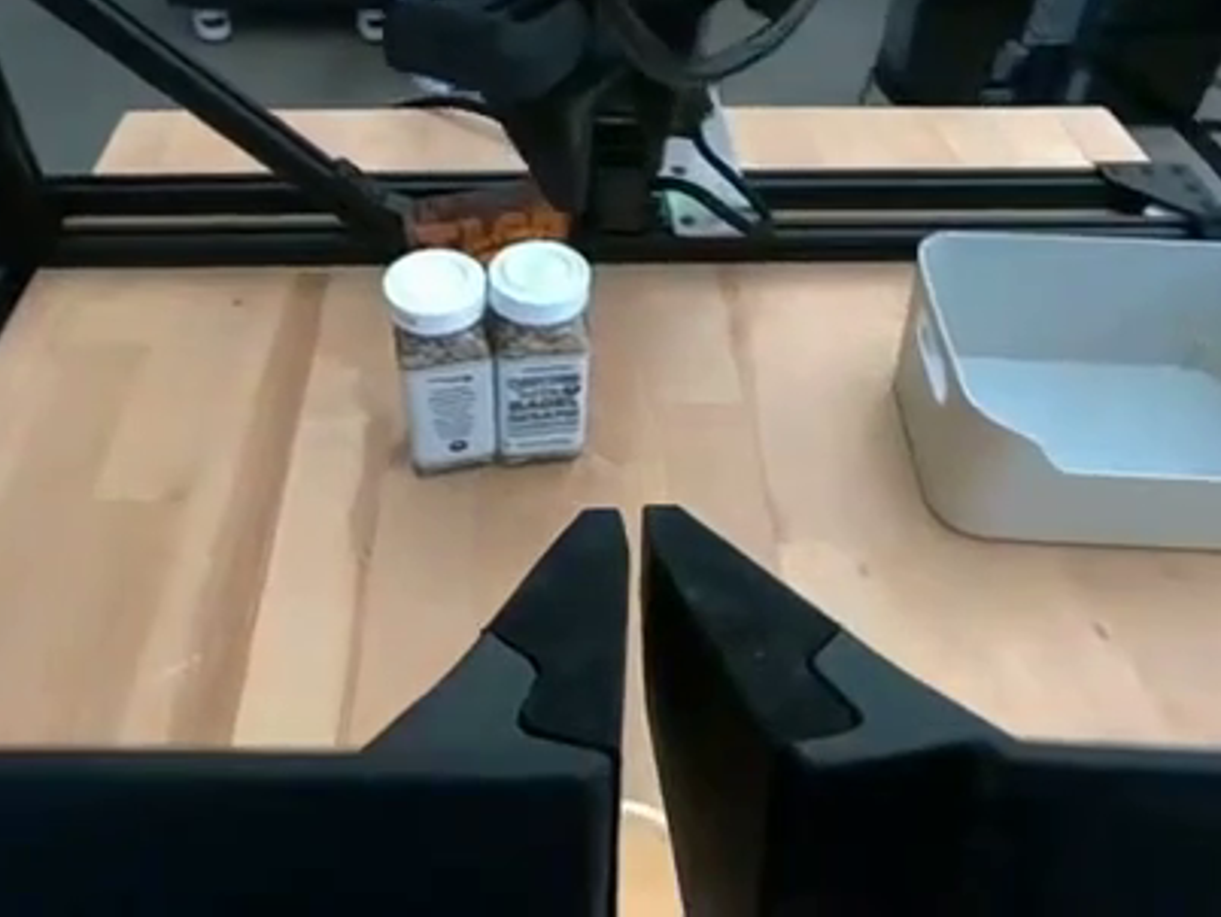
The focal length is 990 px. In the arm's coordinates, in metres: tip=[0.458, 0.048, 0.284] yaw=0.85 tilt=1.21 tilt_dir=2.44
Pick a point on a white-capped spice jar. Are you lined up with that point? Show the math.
White-capped spice jar: at (539, 268)
Spot straight below the gripper: below the image
Gap right in the image ≈ -0.017 m
Gap up in the image ≈ 0.288 m
Image right, in the arm's axes = (cos(yaw), sin(yaw)) = (cos(0.85), sin(0.85)) = (0.660, 0.751)
Image up, in the arm's axes = (-sin(yaw), cos(yaw)) = (-0.751, 0.660)
Move = gap right · image right + gap up · image up = -0.017 · (0.660, 0.751) + 0.288 · (-0.751, 0.660) = (-0.228, 0.177) m
Goal = tip + move = (0.458, 0.048) + (-0.228, 0.177) = (0.230, 0.225) m
Length of the move = √((-0.228)² + 0.177²) = 0.289 m
Lined up (within 0.02 m)? 0.289 ≥ 0.02, so no
